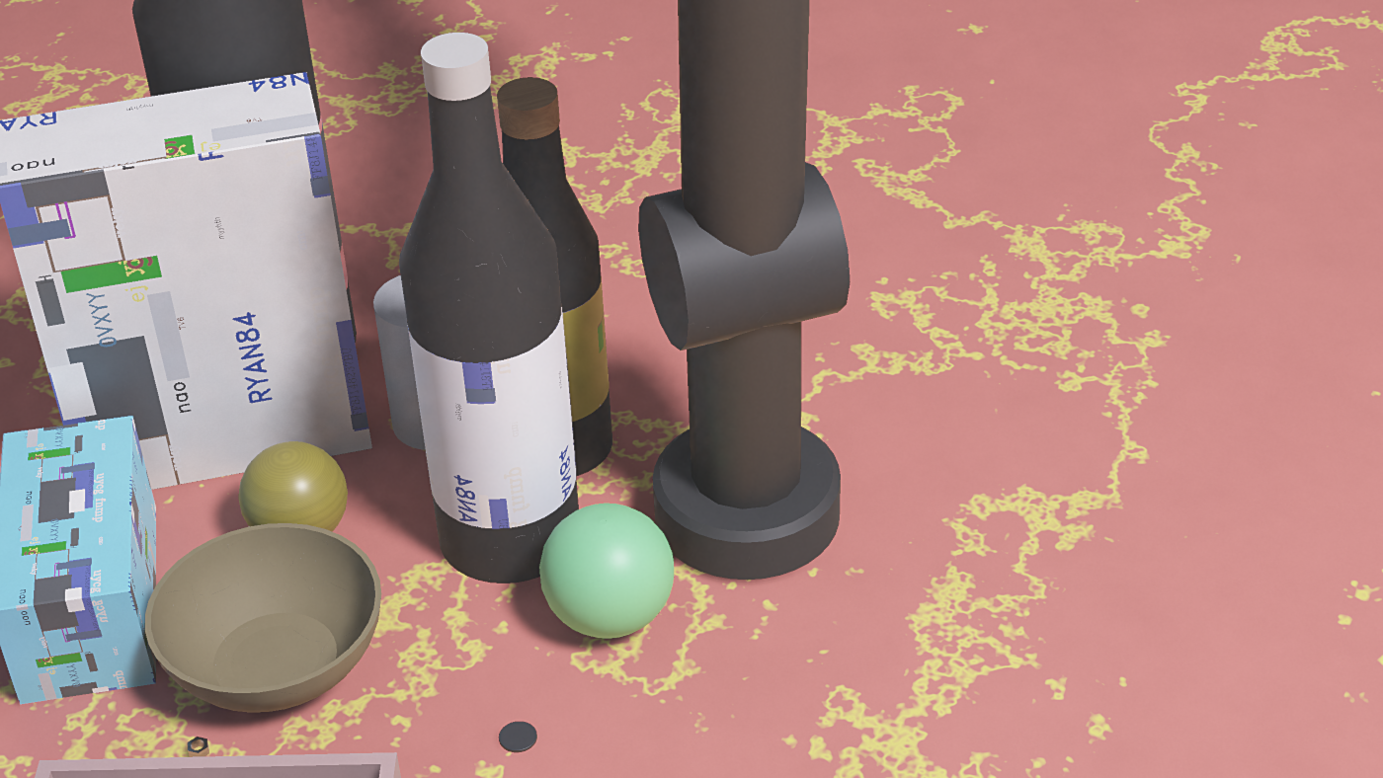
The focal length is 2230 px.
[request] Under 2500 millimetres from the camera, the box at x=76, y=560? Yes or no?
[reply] Yes
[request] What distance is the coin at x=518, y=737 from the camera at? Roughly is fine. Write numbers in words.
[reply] One thousand eighty millimetres
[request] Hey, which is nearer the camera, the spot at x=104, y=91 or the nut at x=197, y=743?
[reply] The nut at x=197, y=743
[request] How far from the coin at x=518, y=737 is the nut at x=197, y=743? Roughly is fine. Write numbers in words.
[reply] One hundred fifty-six millimetres
